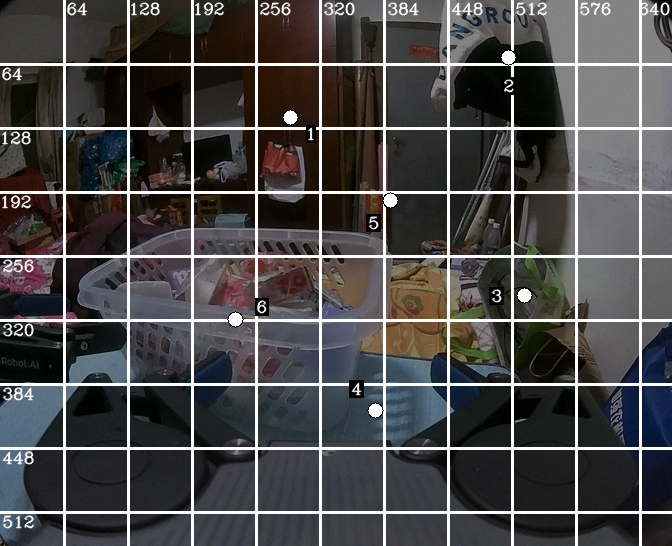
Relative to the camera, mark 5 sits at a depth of 2.50 m.
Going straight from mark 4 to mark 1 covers 2.32 m.
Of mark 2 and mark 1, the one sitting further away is mark 1.
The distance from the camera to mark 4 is 0.27 m.
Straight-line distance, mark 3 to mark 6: 0.87 m.
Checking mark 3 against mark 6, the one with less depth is mark 6.
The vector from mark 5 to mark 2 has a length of 1.75 m.
